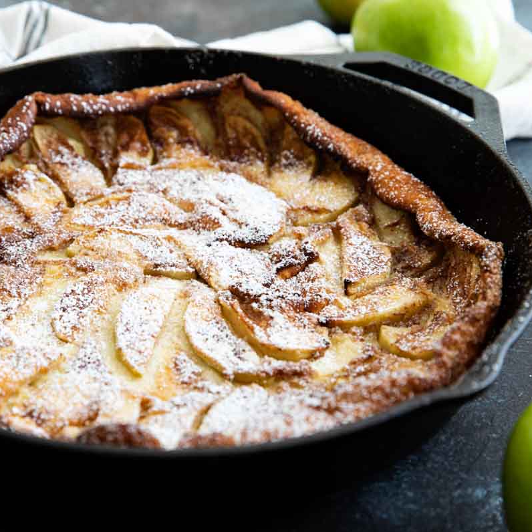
<question>Which one is closer to the lens, the skillet handle at pixel column 428, row 87 or the baked pancake at pixel column 172, row 272, in this image?</question>
<answer>the baked pancake</answer>
<question>Depth of the baked apple slice at pixel column 227, row 341 from the viewer?</question>
<answer>42.3 cm</answer>
